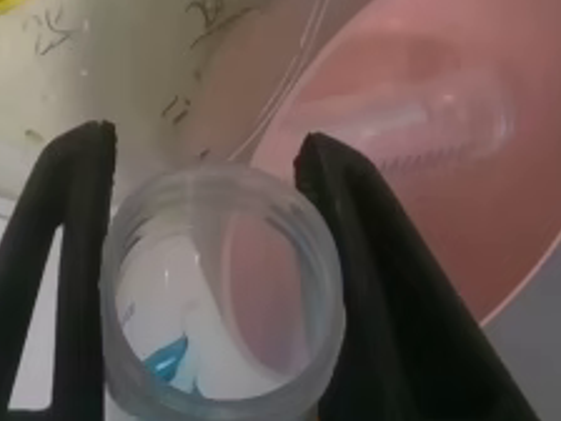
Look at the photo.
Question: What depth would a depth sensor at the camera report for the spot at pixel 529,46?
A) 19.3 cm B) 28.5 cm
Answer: B

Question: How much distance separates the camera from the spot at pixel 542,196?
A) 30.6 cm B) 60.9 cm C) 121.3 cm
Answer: A

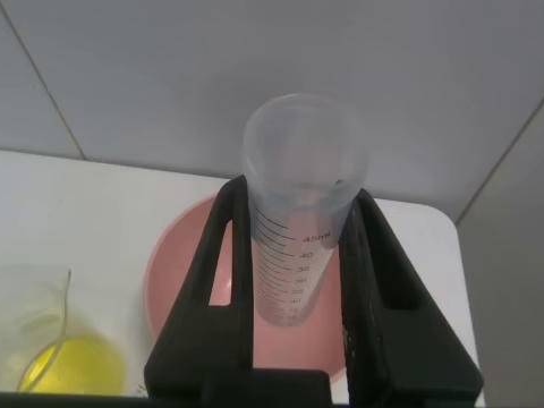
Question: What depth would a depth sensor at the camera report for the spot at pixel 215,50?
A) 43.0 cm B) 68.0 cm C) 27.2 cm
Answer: C

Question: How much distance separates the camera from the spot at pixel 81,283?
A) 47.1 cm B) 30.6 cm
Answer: B

